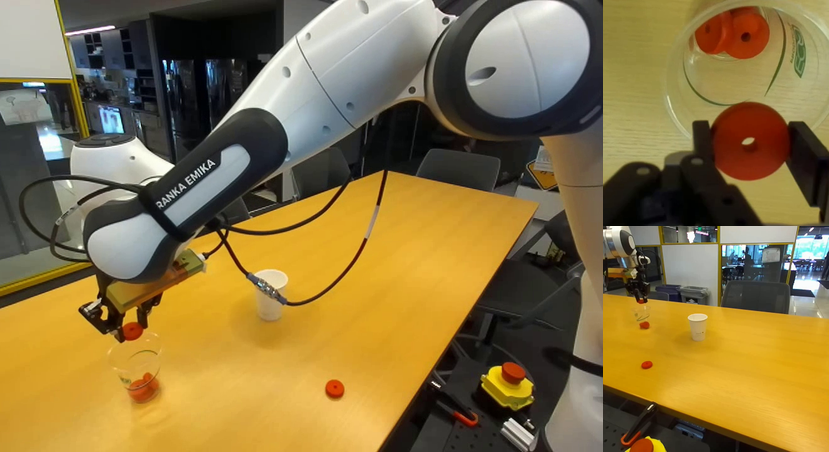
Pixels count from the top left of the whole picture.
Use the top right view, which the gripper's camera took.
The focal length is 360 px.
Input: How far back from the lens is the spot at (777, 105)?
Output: 32.9 cm
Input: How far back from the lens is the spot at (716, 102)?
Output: 32.4 cm
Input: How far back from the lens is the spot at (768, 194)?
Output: 38.9 cm
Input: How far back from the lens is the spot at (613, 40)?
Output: 28.5 cm
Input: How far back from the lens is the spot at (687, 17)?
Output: 28.1 cm
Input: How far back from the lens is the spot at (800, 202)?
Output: 39.9 cm
